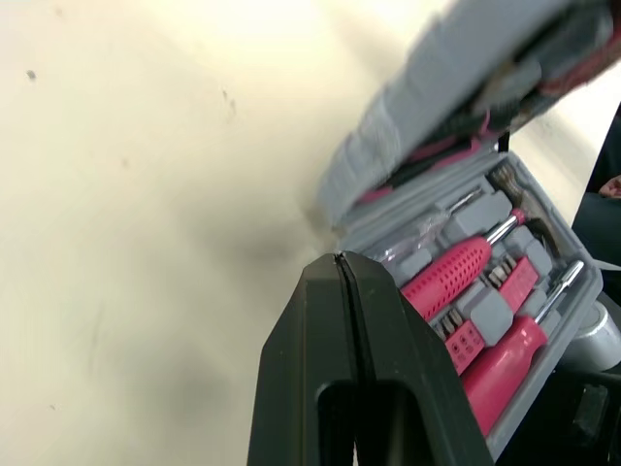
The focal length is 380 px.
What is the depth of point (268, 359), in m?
0.07
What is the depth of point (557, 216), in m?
0.21
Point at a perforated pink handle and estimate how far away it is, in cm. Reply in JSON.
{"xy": [447, 277], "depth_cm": 17.2}
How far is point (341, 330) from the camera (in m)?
0.06
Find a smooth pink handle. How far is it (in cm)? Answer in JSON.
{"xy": [492, 379], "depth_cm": 16.3}
